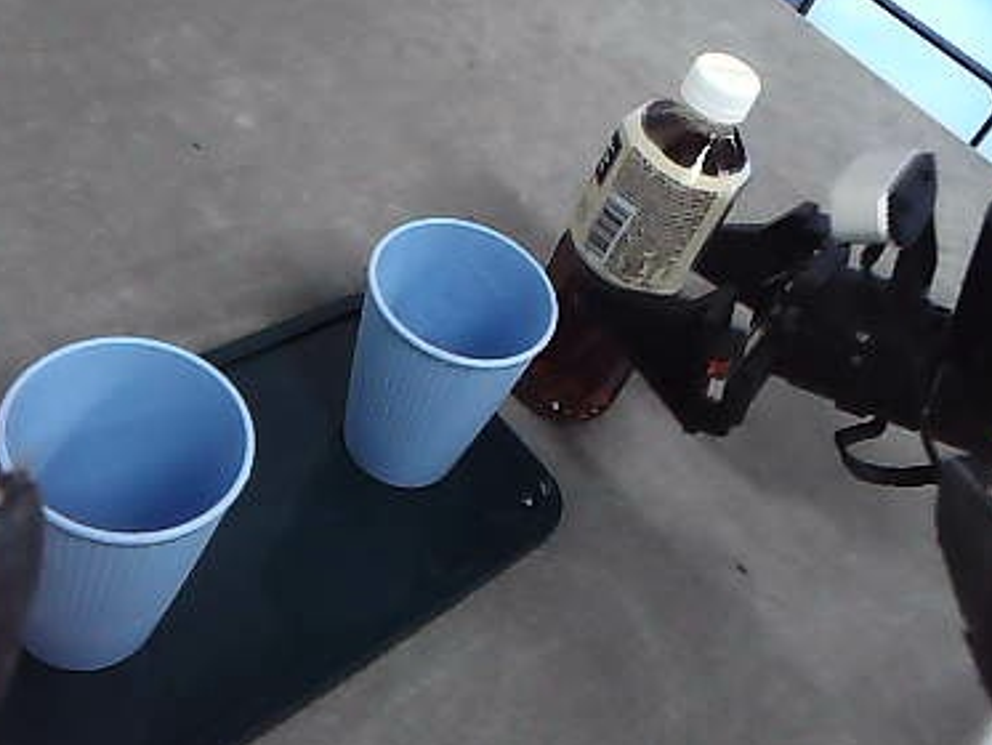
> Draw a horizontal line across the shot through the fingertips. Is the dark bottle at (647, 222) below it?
no
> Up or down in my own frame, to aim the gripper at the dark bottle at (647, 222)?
down
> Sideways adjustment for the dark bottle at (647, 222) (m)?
right by 0.068 metres
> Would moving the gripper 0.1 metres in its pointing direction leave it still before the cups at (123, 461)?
yes
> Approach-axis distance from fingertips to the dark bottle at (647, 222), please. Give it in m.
0.400 metres
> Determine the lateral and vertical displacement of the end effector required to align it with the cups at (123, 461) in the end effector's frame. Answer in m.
left by 0.141 metres, down by 0.178 metres
